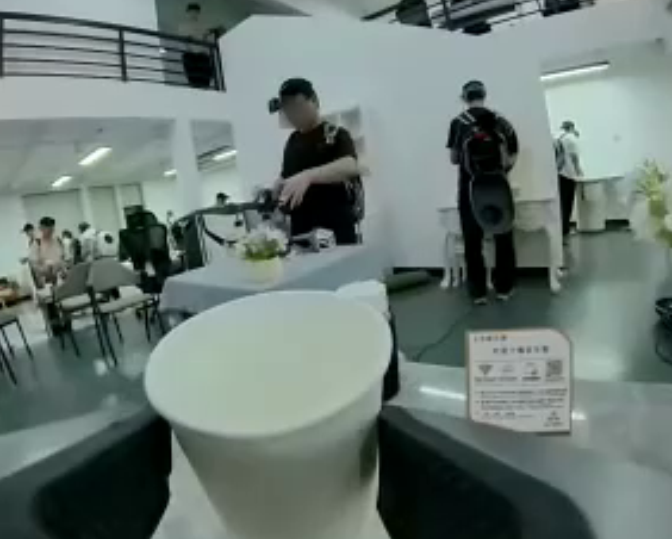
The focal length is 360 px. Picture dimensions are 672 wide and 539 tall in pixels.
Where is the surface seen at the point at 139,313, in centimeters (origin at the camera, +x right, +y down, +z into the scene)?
(-217.0, 53.1, 363.5)

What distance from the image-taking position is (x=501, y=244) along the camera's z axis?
2.844 meters

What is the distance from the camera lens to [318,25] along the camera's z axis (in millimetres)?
3653

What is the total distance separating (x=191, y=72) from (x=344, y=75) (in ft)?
7.857

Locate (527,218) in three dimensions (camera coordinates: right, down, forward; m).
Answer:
(1.646, -0.410, 2.960)

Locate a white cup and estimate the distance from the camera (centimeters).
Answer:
(272, 387), 7.9 centimeters

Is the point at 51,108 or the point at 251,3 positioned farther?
the point at 251,3

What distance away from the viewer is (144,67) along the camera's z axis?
12.407 feet

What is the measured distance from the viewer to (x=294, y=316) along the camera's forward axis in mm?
97

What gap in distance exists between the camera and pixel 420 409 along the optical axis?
0.471 m

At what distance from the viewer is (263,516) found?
3.29 inches

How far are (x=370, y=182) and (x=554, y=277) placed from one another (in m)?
1.919

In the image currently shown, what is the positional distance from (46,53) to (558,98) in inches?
257.53

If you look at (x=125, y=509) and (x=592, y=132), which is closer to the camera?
(x=125, y=509)

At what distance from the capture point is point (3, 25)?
2.334 meters

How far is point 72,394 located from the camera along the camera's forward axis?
6.494 ft

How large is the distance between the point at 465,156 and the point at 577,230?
10.252 ft

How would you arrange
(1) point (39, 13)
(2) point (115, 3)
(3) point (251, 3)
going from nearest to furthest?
(1) point (39, 13)
(2) point (115, 3)
(3) point (251, 3)
